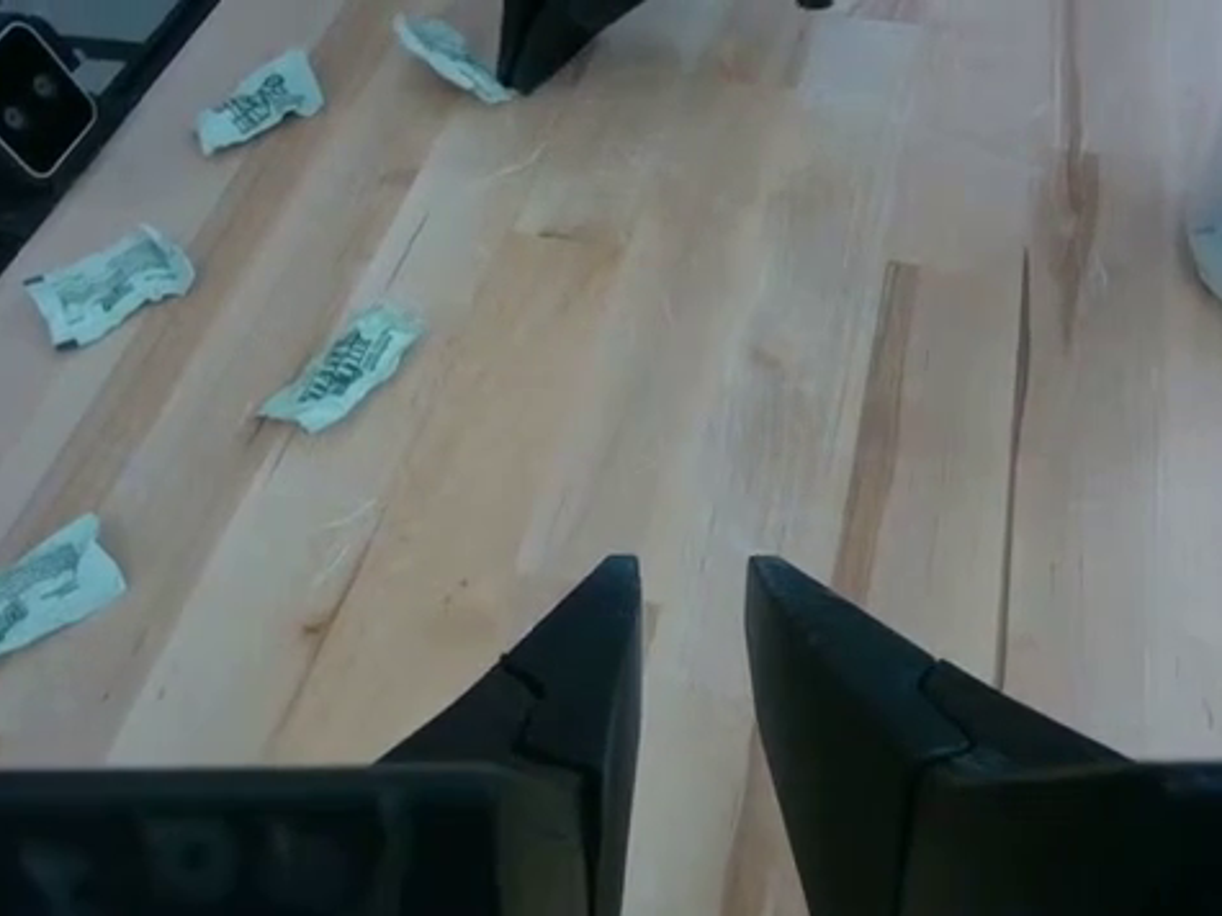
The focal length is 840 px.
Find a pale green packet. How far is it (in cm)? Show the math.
Location: (358, 361)
Opposite edges: (294, 421), (410, 311)
Size in the image = sqrt((410 - 294)^2 + (421 - 311)^2) = 160 px
Real size: about 5.4 cm
Distance = focal length * real size / size in the image = 840 * 5.4 / 160 = 28.4 cm
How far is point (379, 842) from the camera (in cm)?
3.4
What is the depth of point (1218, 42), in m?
0.318
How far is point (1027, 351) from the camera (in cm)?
25.7
